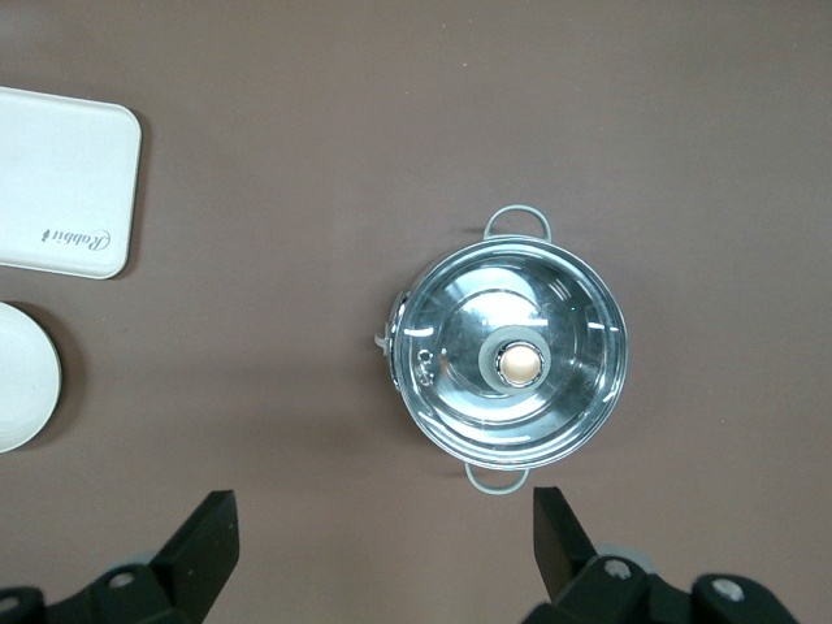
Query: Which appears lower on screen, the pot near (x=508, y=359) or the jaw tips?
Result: the jaw tips
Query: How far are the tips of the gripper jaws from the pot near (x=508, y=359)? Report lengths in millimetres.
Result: 323 mm
